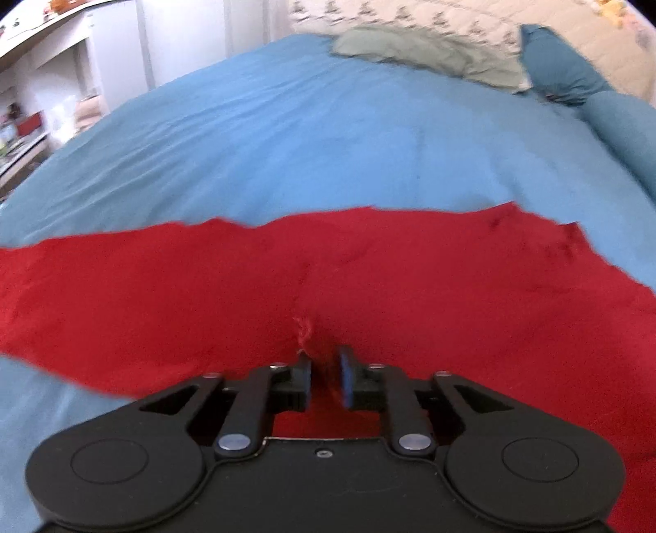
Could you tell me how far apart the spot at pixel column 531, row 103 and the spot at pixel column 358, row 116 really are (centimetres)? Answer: ~65.8 cm
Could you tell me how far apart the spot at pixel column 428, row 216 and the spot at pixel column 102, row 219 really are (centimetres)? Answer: ~29.7 cm
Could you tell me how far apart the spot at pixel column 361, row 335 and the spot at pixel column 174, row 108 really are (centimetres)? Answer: ~48.3 cm
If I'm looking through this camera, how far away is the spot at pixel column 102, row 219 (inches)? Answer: ~9.0 in
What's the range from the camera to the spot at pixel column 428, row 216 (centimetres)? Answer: ~23.8 cm
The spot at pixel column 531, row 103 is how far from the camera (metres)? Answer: ~0.616 m
